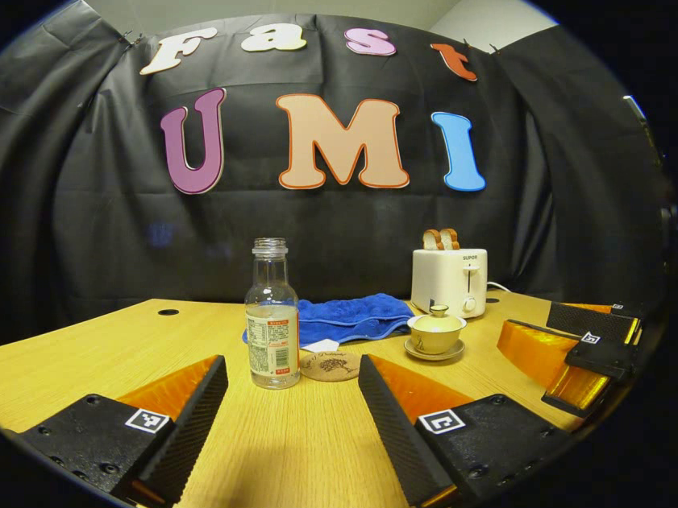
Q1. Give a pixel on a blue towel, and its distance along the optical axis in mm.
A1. 353,317, 493 mm

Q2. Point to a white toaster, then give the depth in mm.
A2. 450,279, 477 mm

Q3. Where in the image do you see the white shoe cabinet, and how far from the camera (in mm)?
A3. I can't tell, because I don't see any white shoe cabinet.

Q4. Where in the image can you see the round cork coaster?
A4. 331,365

